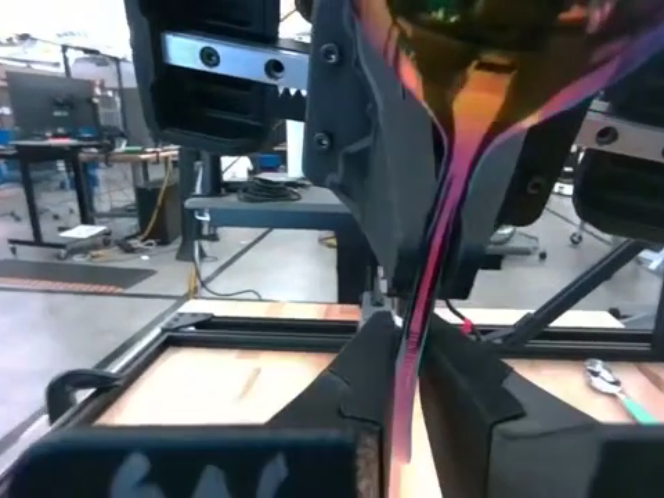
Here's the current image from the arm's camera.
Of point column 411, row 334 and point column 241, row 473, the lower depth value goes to point column 241, row 473.
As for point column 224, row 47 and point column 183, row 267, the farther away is point column 183, row 267.
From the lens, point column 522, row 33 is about 6.6 cm away.
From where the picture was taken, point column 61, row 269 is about 361.5 cm away.
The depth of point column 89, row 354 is 237.5 cm.
